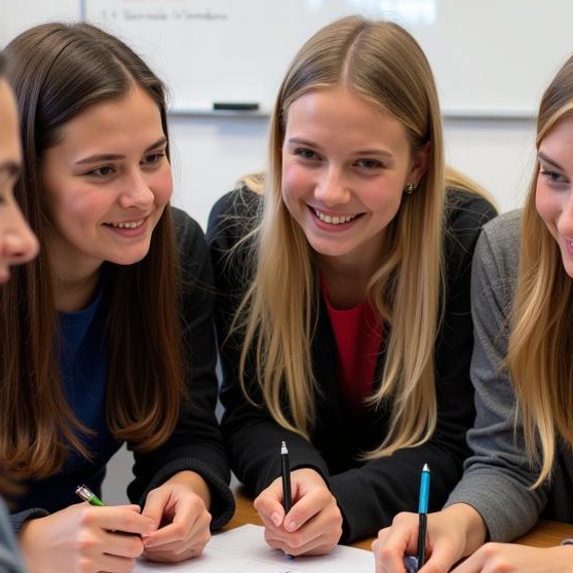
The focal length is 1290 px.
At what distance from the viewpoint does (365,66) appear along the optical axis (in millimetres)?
1943

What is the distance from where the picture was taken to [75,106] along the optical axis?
1.72m

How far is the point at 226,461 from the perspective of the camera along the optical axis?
188 cm

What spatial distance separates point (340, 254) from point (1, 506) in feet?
4.12

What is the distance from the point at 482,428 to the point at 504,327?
15cm

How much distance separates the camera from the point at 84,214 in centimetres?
175

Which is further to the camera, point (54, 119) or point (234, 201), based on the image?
point (234, 201)

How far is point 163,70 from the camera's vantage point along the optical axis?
4.29 m

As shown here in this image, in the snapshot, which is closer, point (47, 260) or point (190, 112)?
point (47, 260)

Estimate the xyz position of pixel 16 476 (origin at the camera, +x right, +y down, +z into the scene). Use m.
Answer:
(-0.35, 0.25, 1.71)

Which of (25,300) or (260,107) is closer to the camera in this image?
(25,300)

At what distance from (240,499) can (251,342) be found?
257mm

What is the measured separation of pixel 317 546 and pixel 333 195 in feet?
1.87

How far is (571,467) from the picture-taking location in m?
1.73

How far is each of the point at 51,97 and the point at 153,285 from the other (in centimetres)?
32

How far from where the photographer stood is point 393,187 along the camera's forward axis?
1.98 m

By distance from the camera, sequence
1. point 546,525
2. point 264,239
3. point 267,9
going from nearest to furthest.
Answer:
point 546,525
point 264,239
point 267,9

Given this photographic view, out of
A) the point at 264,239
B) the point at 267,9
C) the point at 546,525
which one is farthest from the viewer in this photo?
the point at 267,9

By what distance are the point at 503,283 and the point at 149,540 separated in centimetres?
63

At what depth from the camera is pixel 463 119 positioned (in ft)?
12.1

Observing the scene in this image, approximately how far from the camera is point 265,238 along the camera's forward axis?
2032 millimetres

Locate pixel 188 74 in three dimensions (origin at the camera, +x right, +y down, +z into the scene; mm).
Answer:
(-321, -695, 4230)

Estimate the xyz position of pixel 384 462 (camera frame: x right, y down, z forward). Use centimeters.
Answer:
(14, 25, 179)
